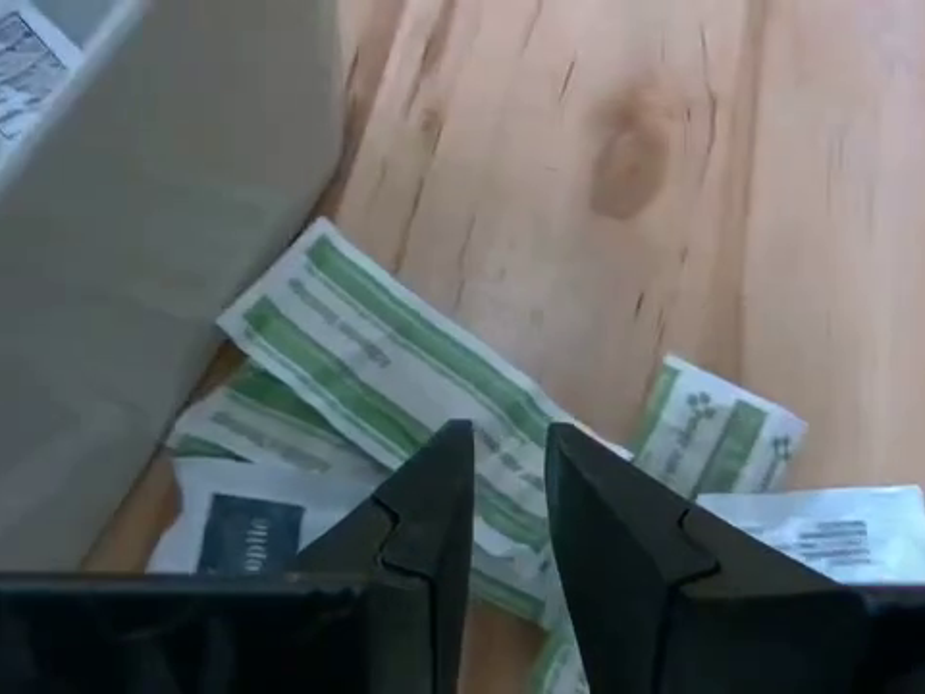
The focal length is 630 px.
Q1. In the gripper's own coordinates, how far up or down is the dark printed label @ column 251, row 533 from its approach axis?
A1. Down: 0.022 m.

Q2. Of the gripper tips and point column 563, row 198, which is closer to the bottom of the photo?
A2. The gripper tips.

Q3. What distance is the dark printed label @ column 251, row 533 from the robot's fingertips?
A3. 0.056 m.

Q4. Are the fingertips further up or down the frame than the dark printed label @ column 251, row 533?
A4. Up.

